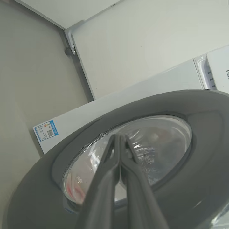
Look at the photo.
The blue label at (46, 130): how wide?
Answer:
6 centimeters
What depth would a depth sensor at the camera report for the blue label at (46, 130)?
Answer:
64 centimeters
